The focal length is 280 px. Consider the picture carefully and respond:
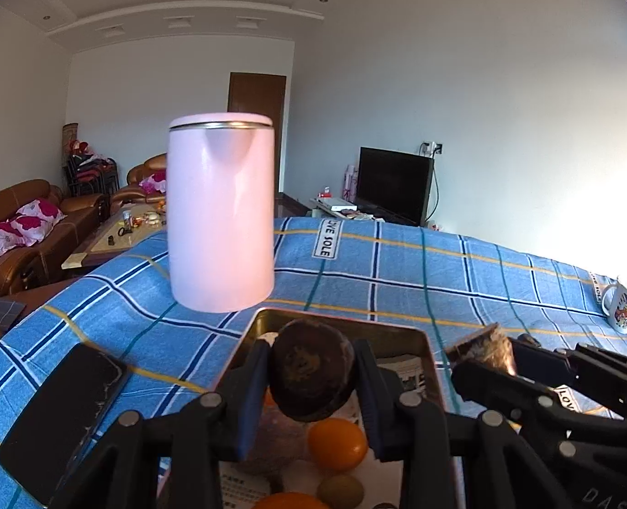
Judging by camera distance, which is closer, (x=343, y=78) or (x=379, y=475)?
(x=379, y=475)

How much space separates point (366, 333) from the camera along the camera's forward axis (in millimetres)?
231

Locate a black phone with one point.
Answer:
(62, 415)

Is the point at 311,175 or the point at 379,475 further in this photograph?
the point at 311,175

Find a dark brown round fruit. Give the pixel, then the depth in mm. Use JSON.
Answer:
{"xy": [312, 369], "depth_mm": 98}

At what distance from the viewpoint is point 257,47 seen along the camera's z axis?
3391mm

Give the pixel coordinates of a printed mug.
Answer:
(624, 304)

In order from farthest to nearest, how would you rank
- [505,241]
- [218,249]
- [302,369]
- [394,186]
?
[394,186]
[505,241]
[218,249]
[302,369]

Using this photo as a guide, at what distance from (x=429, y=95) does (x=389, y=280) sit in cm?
180.0

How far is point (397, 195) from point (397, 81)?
3.238 feet

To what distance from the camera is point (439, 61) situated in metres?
1.426

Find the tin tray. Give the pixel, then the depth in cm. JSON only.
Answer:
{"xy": [423, 347], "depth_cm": 21.2}

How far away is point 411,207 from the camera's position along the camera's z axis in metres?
1.686

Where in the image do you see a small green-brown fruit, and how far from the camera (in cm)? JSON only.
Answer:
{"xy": [341, 492], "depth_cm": 11.1}

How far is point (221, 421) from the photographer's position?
2.67 inches

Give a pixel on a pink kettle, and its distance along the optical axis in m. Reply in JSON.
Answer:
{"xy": [220, 215], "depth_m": 0.269}

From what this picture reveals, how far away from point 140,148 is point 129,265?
13.087ft

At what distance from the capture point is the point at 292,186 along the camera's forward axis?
412.8 cm

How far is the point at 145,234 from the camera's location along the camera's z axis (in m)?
1.419

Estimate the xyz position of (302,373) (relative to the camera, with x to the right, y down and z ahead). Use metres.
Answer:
(-0.004, 0.045, 0.099)

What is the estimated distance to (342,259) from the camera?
0.417 meters

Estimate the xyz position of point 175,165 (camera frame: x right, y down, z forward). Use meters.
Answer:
(-0.139, -0.093, 0.250)

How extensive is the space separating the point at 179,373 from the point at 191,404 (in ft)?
0.534
